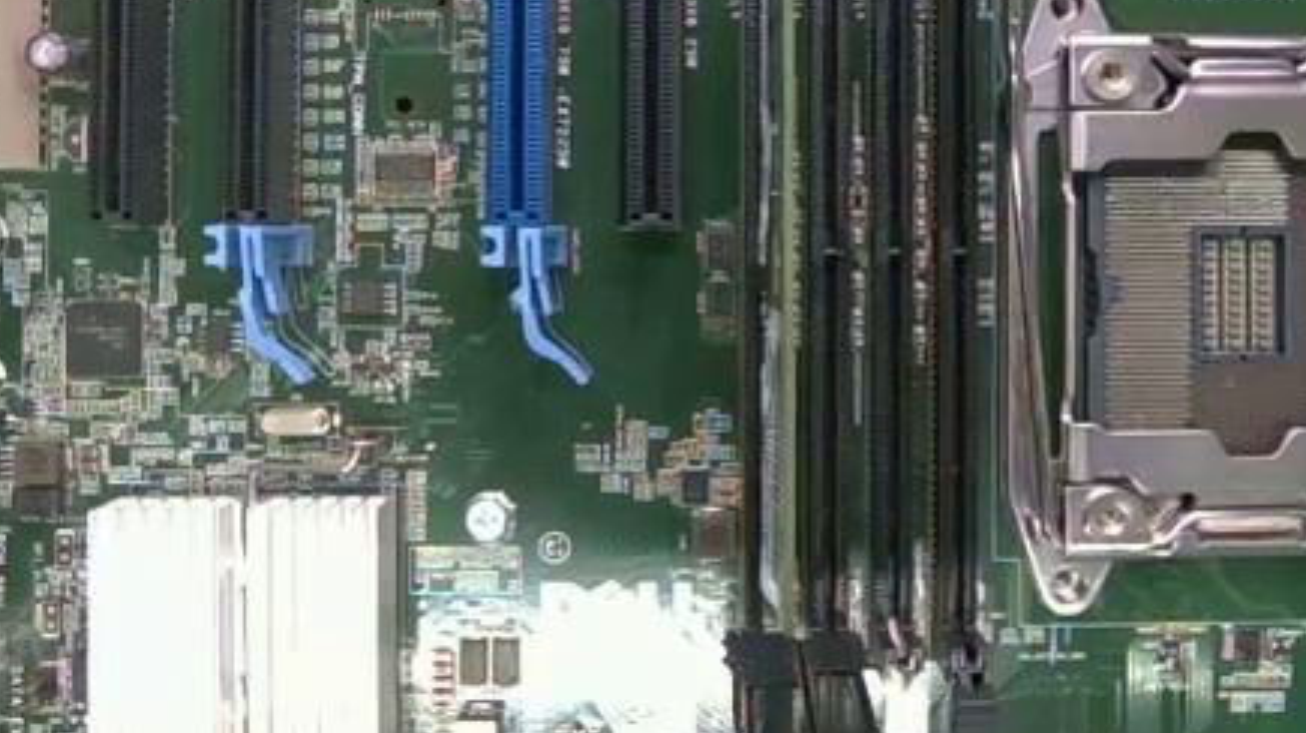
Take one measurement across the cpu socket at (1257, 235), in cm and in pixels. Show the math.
True size ≈ 8.4 cm
Endpoints: (1257, 37), (1257, 554)
Apparent size = 554 − 37 = 517 px
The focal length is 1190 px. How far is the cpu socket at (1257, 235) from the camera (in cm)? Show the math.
Distance from the camera = focal length × true size / apparent size = 1190 × 8.4 / 517 = 19.3 cm
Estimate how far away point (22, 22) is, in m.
0.184
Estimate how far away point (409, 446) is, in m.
0.190
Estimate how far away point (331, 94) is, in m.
0.191
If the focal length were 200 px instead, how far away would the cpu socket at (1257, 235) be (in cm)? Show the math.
Distance from the camera = focal length × true size / apparent size = 200 × 8.4 / 517 = 3.2 cm
